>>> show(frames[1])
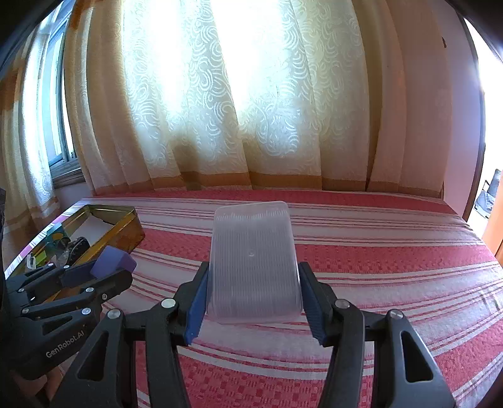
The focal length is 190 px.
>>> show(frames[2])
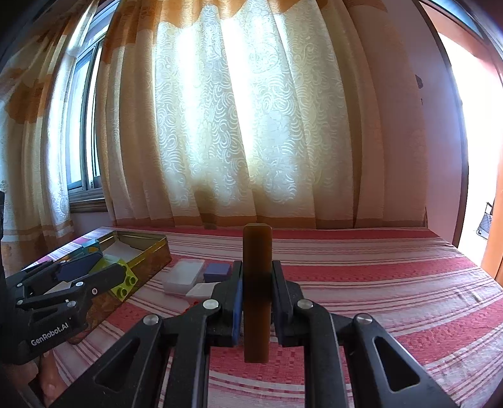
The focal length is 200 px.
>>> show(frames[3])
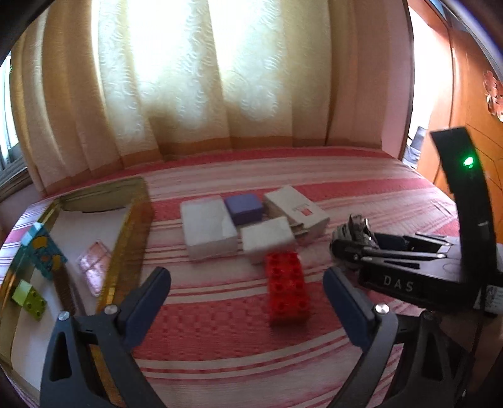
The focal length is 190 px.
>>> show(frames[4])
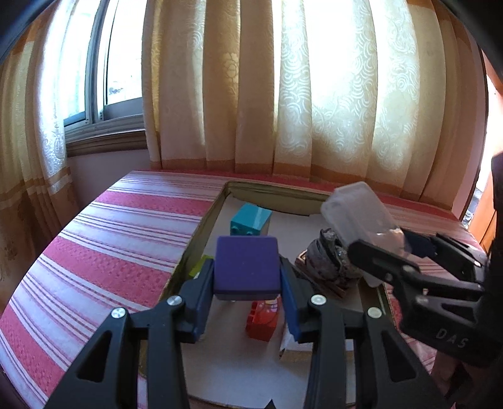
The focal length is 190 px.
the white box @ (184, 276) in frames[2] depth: 10.7 inches
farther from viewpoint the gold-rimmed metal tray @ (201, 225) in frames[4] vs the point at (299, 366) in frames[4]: The gold-rimmed metal tray @ (201, 225) in frames[4]
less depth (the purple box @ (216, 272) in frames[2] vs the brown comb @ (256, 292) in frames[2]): The brown comb
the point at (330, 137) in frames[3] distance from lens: 17.9 inches
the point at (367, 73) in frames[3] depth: 13.0 inches
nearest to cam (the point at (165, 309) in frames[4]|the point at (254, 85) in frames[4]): The point at (165, 309) in frames[4]
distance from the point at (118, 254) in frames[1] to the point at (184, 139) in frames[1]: 13.0 inches
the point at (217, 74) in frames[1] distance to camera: 10.9 inches
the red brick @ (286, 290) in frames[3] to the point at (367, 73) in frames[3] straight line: 22.2 inches
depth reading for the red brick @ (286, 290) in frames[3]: 5.5 inches
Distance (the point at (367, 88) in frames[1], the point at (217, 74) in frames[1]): 10.9 inches
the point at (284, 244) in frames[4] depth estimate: 9.9 inches
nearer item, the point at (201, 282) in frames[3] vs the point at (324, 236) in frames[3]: The point at (201, 282) in frames[3]
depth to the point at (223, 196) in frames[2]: 20.0 inches
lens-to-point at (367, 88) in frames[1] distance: 9.8 inches
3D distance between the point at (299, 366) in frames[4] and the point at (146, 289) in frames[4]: 6.8 inches
